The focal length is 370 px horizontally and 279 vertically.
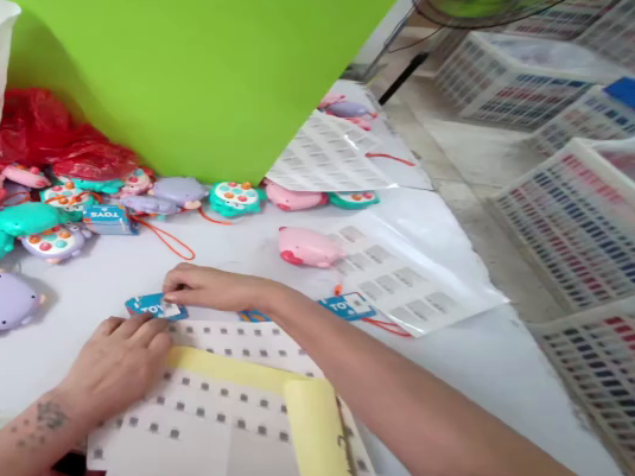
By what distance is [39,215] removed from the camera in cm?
37.9

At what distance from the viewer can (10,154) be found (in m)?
0.376

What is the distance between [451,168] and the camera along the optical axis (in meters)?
2.543

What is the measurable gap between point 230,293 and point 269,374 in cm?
13.3

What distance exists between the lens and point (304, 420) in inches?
15.74

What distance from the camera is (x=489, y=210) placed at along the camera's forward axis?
7.850 feet

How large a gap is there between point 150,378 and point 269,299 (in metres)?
0.153

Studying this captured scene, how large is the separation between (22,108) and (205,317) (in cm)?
45.8

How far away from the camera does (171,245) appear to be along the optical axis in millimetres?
509

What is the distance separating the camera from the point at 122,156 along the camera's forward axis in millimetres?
500

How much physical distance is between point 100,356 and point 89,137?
15.90 inches

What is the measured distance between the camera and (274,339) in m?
0.484

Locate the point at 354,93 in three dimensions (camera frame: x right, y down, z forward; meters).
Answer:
(0.092, -0.494, 1.105)

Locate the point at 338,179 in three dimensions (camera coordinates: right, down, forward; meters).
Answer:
(0.033, -0.128, 0.710)

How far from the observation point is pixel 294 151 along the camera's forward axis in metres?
0.738

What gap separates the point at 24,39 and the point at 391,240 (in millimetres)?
635

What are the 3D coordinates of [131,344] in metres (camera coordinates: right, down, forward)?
(-0.162, 0.143, 0.341)

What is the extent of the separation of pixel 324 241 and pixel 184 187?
8.76 inches
